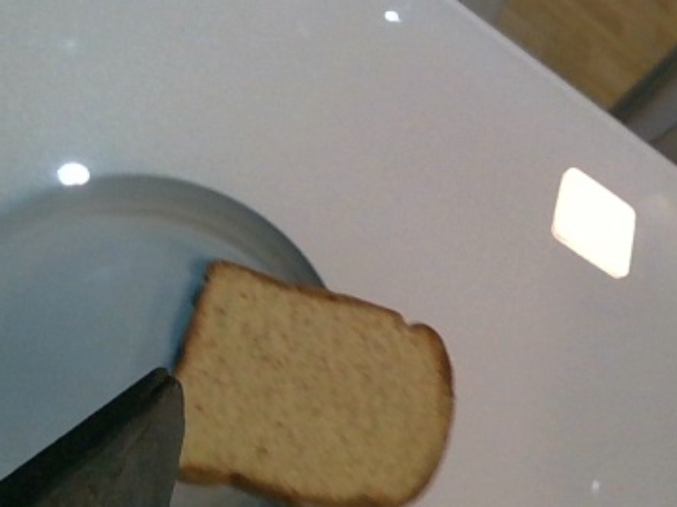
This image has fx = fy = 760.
[request] Determine whether the plate at column 42, row 328 or point column 71, row 48 is closer to the camera. Use a full sentence.
[reply] Of the two, the plate at column 42, row 328 and point column 71, row 48, the one nearest the camera is the plate at column 42, row 328.
[request] Estimate depth: point column 166, row 483. Use a full sentence.
[reply] Relative to the camera, point column 166, row 483 sits at a depth of 9.9 cm.
[request] Answer this for the image: point column 369, row 262 closer to the camera than point column 403, row 124? (Y/N)
[reply] Y
[request] What's the distance to point column 170, row 73 from the camera position? Use a full sentence.
[reply] Point column 170, row 73 appears at a camera distance of 48.8 cm.
[request] Tell me the distance from the viewpoint to point column 403, row 136. Use a full sentence.
[reply] The distance between the camera and point column 403, row 136 comes out to 55.5 cm.
[request] Depth of point column 355, row 414 from the viewer? Use a full sentence.
[reply] Looking through the camera, point column 355, row 414 is about 37.3 cm away.
[request] How much is the distance from point column 71, row 48 to the plate at column 42, row 328? Use a full sentence.
[reply] From point column 71, row 48 to the plate at column 42, row 328 it is 18.4 cm.
